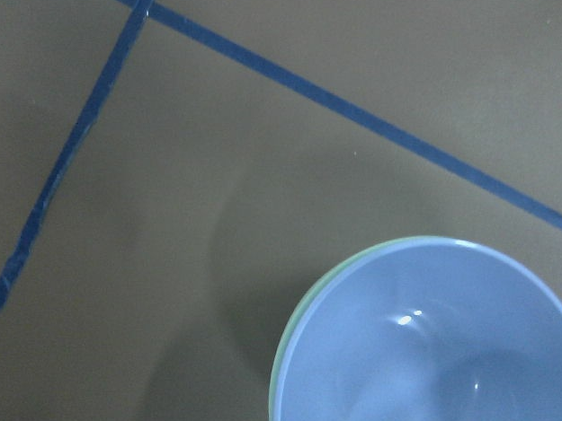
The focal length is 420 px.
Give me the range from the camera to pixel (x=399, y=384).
~25.5 cm
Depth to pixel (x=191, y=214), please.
~25.1 cm
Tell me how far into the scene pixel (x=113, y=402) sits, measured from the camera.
~24.2 cm
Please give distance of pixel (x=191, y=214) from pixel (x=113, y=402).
~11.8 cm
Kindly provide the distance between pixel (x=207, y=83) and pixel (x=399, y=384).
~21.8 cm
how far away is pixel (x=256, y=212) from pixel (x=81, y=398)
~14.8 cm
